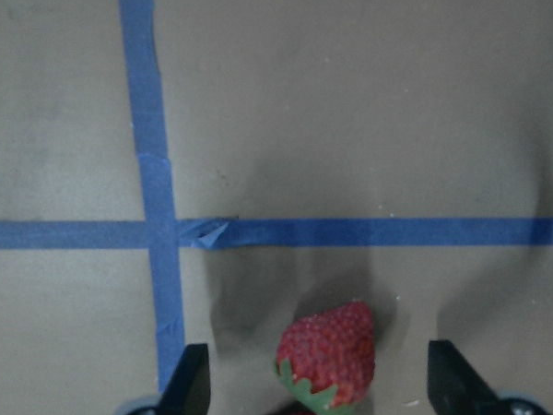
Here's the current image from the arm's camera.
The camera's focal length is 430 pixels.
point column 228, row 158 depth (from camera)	5.3 inches
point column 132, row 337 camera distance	6.1 inches
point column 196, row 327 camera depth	6.0 inches
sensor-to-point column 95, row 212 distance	5.5 inches
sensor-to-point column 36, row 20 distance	4.8 inches
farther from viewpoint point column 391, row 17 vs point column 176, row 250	Point column 176, row 250
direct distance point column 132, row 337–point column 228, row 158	2.9 inches
